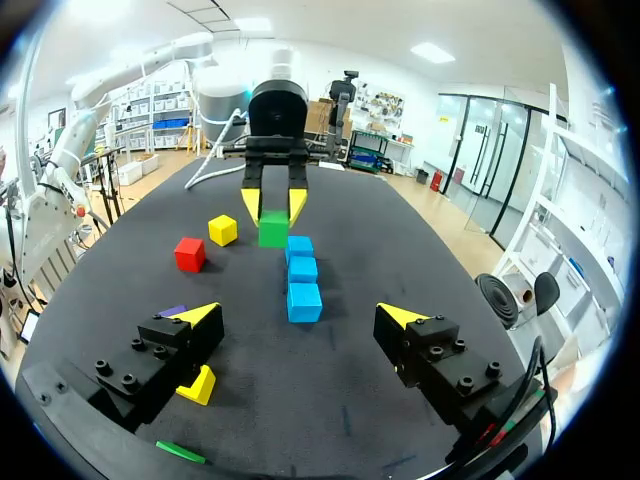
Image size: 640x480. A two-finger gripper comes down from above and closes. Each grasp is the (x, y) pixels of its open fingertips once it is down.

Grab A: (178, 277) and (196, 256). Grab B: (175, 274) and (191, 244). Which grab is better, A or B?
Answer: B

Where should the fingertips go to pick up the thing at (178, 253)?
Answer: [[169, 272], [212, 247]]

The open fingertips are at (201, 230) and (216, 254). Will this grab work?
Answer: No

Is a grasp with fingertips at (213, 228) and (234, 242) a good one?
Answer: Yes

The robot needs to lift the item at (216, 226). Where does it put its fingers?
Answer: [[207, 231], [239, 238]]

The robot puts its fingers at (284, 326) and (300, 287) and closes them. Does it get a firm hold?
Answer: Yes

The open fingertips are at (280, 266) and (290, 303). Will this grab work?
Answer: No

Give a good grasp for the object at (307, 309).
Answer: [[277, 308], [325, 307]]

